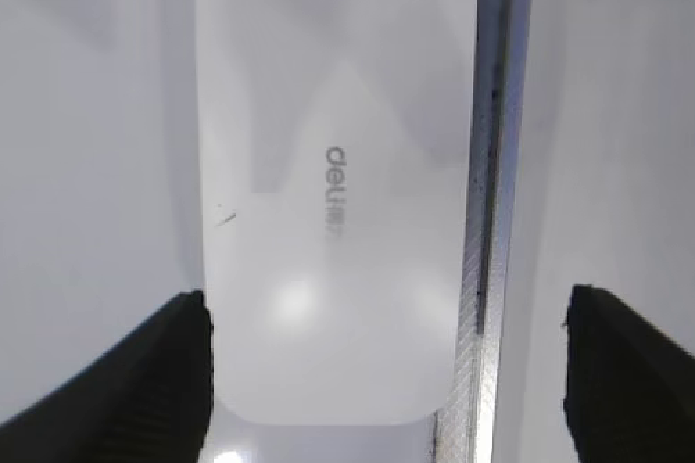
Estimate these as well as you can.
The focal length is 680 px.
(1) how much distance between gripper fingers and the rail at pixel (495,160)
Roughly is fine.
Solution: 9 cm
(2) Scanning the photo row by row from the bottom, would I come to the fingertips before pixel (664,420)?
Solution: no
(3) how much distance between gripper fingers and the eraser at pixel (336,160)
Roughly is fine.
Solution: 6 cm
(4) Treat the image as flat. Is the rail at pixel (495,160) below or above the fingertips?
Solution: above
